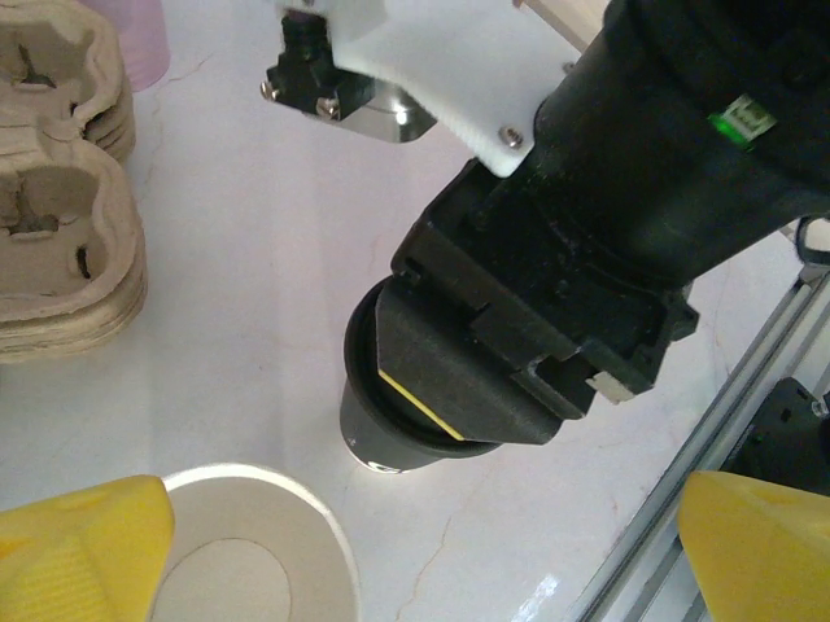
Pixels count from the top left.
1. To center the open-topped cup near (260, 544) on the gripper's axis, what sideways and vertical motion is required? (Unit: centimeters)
7.8 centimeters left, then 13.8 centimeters down
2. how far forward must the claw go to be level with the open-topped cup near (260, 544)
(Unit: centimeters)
Approx. 10.3 centimeters
